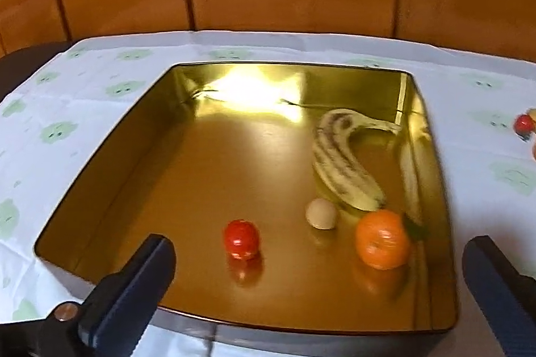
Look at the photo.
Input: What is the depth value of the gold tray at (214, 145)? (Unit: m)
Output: 0.346 m
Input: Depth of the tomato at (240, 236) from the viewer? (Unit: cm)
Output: 23.3 cm
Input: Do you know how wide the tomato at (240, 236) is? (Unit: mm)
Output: 25 mm
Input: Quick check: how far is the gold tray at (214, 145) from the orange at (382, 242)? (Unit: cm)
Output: 20.5 cm
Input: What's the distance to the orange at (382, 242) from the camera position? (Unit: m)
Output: 0.216 m
